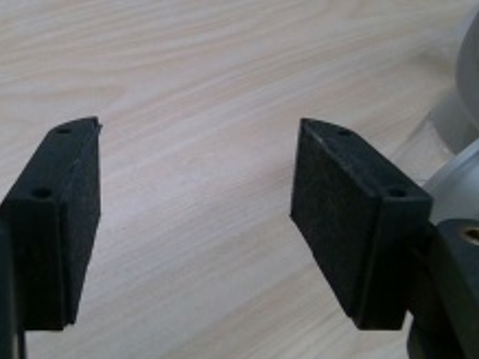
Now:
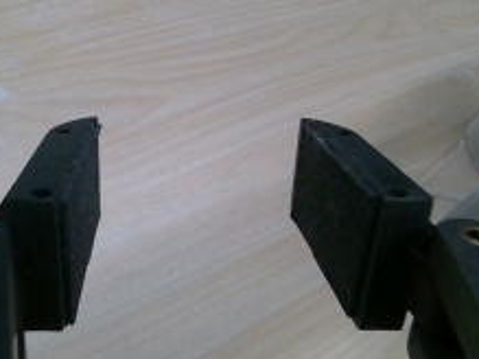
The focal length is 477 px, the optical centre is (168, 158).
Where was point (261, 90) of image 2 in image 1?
[227, 76]
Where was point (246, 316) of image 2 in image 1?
[208, 312]
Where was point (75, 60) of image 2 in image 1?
[31, 51]
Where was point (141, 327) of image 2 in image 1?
[97, 329]
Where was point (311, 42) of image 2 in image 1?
[280, 24]
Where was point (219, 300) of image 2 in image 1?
[181, 298]
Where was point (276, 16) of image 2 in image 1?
out of view
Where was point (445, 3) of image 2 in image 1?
out of view
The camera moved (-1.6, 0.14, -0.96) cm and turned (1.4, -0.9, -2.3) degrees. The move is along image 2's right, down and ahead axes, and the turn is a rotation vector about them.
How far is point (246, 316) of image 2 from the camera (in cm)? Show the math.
In image 1: (208, 312)
Lens distortion: small
Without the rotation = (208, 312) rotated by (-1.4, 0.9, 2.3) degrees = (209, 327)
Disparity in x = 209 - 246 = -37 px
Pixels from centre = 209 - 168 = 41 px
Depth = (focal length × move right - pixels from centre × move ahead) / disparity = (477 × (-1.6) - 41 × (-0.96)) / (-37) = (-763.2 - (-39.36)) / (-37) = -723.84 / (-37) = 19.6 cm
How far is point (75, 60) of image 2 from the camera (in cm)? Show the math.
In image 1: (31, 51)
Lens distortion: small
Without the rotation = (31, 51) rotated by (-1.4, 0.9, 2.3) degrees = (44, 58)
Disparity in x = 44 - 75 = -31 px
Pixels from centre = 44 - 168 = -124 px
Depth = (focal length × move right - pixels from centre × move ahead) / disparity = (477 × (-1.6) - (-124) × (-0.96)) / (-31) = (-763.2 - 119.04) / (-31) = -882.24 / (-31) = 28.5 cm
